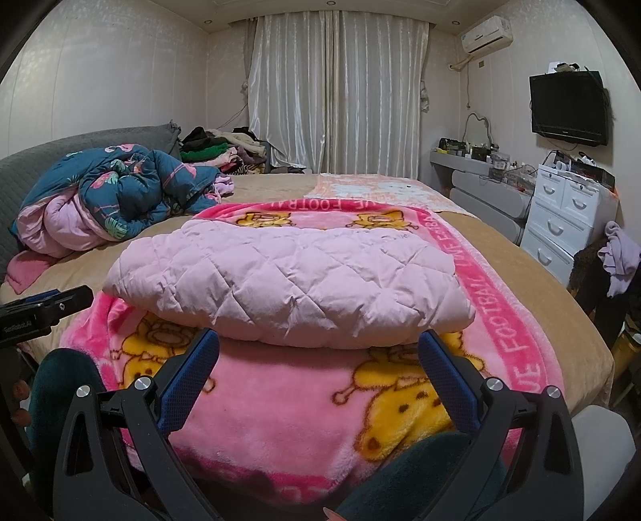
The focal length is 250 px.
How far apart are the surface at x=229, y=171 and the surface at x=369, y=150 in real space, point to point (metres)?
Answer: 1.681 m.
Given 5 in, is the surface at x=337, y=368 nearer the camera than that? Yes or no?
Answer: No.
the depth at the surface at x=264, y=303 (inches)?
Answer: 11.4 in.
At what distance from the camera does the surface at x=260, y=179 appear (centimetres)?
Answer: 171.7 cm.
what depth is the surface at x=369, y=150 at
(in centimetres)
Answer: 275.2 cm.
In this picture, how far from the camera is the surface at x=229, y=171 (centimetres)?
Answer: 215.9 cm.
